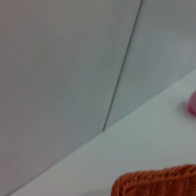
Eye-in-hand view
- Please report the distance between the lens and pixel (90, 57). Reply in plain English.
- Maybe 12 in.
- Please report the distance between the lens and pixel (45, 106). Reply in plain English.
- Maybe 11 in.
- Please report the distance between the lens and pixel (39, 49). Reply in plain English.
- Maybe 9 in.
